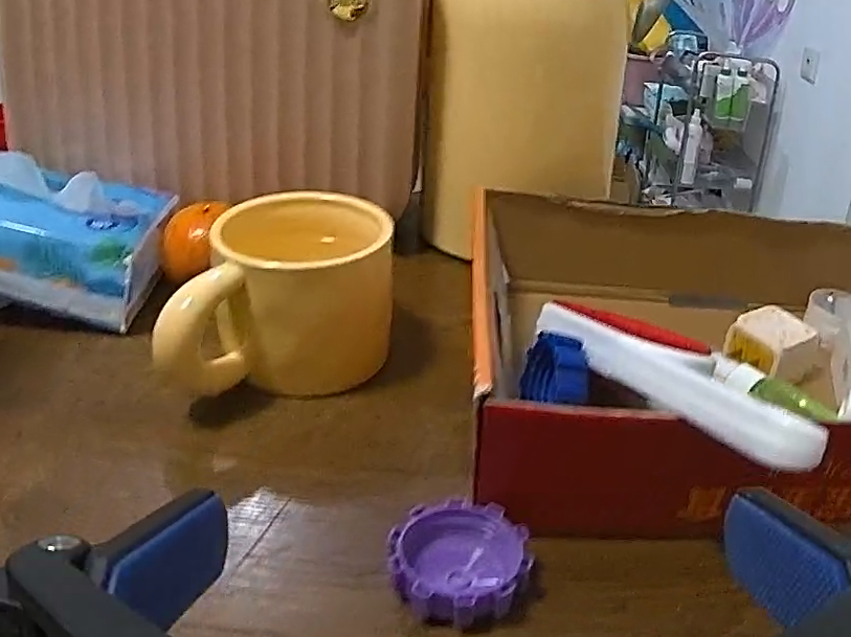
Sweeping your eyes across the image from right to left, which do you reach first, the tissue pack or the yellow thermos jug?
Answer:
the yellow thermos jug
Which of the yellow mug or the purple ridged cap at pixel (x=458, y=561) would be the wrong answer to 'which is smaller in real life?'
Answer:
the yellow mug
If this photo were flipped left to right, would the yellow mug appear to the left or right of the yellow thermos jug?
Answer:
right
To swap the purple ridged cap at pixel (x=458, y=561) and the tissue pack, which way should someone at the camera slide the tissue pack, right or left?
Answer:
right
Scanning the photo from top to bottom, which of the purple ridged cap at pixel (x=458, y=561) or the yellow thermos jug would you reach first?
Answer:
the yellow thermos jug
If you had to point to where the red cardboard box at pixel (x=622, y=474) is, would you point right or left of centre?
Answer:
right
